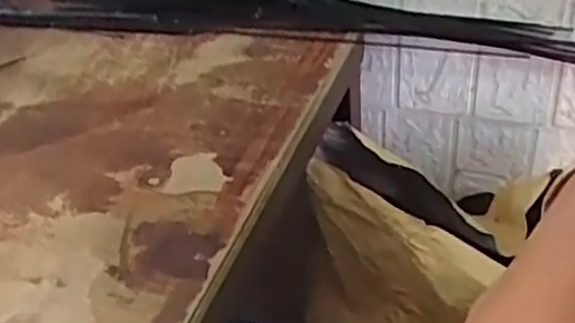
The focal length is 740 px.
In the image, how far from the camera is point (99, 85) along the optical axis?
2.037 feet

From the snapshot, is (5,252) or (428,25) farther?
(428,25)

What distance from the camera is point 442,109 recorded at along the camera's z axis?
724 millimetres

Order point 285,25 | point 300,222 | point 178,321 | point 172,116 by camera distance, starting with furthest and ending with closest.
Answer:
point 300,222
point 285,25
point 172,116
point 178,321

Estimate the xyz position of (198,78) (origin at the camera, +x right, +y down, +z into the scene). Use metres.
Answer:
(-0.074, -0.070, 0.625)

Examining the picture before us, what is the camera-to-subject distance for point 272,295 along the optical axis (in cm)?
83.3

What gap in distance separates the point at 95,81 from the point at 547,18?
386 millimetres

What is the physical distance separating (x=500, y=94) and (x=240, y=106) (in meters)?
0.255

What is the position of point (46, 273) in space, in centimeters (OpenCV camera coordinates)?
(-15.0, 7.0, 47.4)

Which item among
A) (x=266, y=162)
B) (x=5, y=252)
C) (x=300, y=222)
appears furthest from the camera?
(x=300, y=222)

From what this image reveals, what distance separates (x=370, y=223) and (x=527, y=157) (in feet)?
0.738

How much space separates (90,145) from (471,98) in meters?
0.353

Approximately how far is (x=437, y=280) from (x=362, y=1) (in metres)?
0.264

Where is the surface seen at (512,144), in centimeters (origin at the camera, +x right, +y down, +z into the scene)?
(22.0, -1.7, 72.1)

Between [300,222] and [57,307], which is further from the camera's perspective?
[300,222]

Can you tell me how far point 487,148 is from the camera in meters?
0.735

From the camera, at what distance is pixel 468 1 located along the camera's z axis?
0.638 metres

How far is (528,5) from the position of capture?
60.4 centimetres

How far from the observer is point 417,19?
67.8 centimetres

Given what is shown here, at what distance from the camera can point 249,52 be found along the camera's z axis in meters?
0.645

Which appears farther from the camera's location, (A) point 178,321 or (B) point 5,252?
(B) point 5,252

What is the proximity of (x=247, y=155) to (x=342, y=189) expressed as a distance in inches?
3.74

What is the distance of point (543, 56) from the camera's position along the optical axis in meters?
0.625
